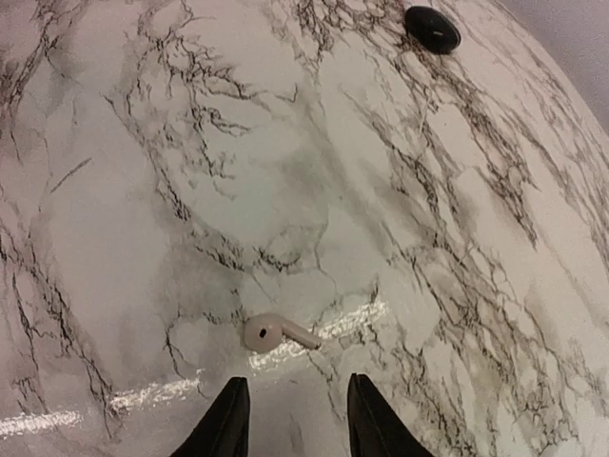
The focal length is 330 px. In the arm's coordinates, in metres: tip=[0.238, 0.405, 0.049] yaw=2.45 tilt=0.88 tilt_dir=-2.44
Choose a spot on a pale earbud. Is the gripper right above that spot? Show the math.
Pale earbud: at (265, 330)
Where the gripper would land: (280, 384)
Offset right in the image: about -0.007 m
Offset up in the image: about 0.024 m
Image right, in the arm's axes = (cos(yaw), sin(yaw)) = (cos(2.45), sin(2.45)) = (-0.770, 0.638)
Image up, in the arm's axes = (-sin(yaw), cos(yaw)) = (-0.638, -0.770)
Move = offset right * image right + offset up * image up = -0.007 * (-0.770, 0.638) + 0.024 * (-0.638, -0.770) = (-0.010, -0.023) m
Target = tip + move = (0.238, 0.405) + (-0.010, -0.023) = (0.228, 0.382) m
Distance to move = sqrt((-0.010)^2 + (-0.023)^2) = 0.025 m
Lined up (within 0.02 m)? 0.025 >= 0.02, so no
